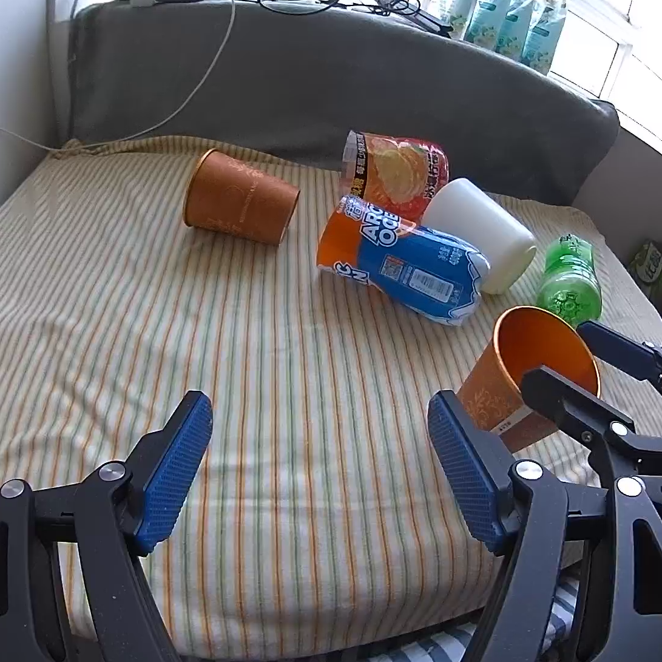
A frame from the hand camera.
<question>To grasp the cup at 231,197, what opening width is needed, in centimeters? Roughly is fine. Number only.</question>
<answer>6</answer>
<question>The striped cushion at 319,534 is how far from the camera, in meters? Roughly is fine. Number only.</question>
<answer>0.16</answer>
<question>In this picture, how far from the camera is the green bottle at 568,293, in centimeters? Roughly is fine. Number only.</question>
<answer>27</answer>
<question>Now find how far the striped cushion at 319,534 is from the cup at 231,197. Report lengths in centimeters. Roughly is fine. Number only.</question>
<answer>24</answer>
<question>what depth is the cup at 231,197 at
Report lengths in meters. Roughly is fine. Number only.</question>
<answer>0.28</answer>
